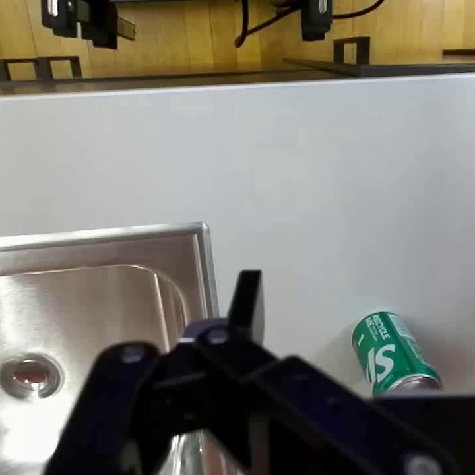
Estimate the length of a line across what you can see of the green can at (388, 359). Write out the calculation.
Physical size: about 5.6 cm
Edge pixels: (361, 372), (418, 345)
Size in pixels = sqrt((418 - 361)^2 + (372 - 345)^2) = 63 px
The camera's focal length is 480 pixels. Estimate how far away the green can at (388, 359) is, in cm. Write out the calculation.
Distance = focal length * physical size / size in pixels = 480 * 5.6 / 63 = 42.7 cm
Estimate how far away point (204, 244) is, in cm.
42.7
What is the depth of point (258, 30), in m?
1.245
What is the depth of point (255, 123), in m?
0.396
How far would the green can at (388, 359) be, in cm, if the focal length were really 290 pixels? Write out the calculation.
Distance = focal length * physical size / size in pixels = 290 * 5.6 / 63 = 25.8 cm
